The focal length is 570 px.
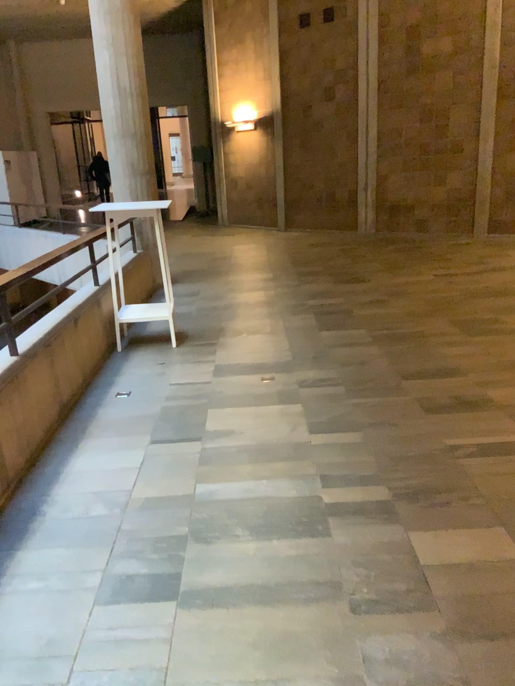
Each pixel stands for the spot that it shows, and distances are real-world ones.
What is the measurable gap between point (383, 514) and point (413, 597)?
49 centimetres

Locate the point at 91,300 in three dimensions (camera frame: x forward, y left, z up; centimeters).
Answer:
(433, 125, 27)

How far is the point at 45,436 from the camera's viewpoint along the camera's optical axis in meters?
3.29

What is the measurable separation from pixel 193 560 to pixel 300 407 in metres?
1.48

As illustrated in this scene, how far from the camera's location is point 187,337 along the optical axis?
196 inches

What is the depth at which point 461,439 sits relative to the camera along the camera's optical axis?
3.07 meters

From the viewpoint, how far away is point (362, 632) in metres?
1.88

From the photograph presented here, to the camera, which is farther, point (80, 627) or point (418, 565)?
point (418, 565)

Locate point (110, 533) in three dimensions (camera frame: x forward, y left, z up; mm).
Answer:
(2443, 625, -845)

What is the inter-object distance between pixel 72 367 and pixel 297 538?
7.10 feet

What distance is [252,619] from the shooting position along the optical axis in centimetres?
195

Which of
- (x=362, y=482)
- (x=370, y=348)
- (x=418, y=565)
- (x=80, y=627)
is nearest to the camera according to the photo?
(x=80, y=627)

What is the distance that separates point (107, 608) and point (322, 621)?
758 millimetres

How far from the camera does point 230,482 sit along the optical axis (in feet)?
9.18

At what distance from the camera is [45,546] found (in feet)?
7.79

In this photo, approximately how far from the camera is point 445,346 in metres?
4.49

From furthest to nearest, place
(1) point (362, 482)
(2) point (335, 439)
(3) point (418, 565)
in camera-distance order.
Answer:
1. (2) point (335, 439)
2. (1) point (362, 482)
3. (3) point (418, 565)

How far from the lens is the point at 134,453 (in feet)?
10.2

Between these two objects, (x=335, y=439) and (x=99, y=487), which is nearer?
(x=99, y=487)

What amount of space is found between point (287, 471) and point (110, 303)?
249 cm

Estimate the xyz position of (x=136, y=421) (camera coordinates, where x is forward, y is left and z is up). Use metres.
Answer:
(3.51, 0.73, -0.52)

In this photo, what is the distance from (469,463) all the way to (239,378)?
5.77ft
